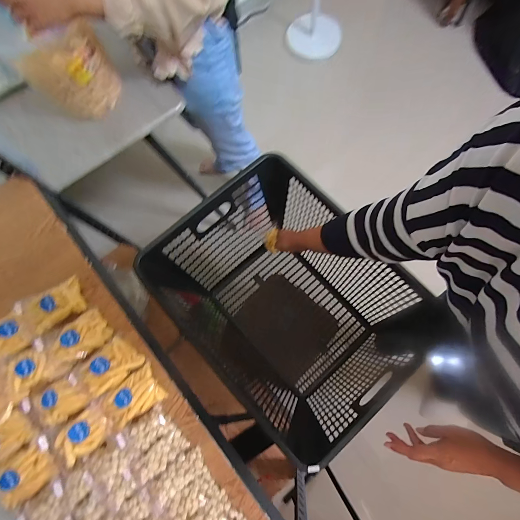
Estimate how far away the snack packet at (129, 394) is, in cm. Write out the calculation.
Edges: (105, 415), (157, 381)
True size: about 10.2 cm
Apparent size = sqrt((157 - 105)^2 + (415 - 381)^2) = 62 px
Focal length: about 270 px
Depth = focal length * true size / apparent size = 270 * 10.2 / 62 = 44.4 cm
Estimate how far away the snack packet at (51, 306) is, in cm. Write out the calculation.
Edges: (16, 314), (79, 282)
True size: about 12.4 cm
Apparent size = sqrt((79 - 16)^2 + (314 - 282)^2) = 71 px
Depth = focal length * true size / apparent size = 270 * 12.4 / 71 = 47.2 cm
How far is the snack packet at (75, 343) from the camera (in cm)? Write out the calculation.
Edges: (48, 374), (112, 328)
True size: about 13.6 cm
Apparent size = sqrt((112 - 48)^2 + (374 - 328)^2) = 79 px
Depth = focal length * true size / apparent size = 270 * 13.6 / 79 = 46.5 cm
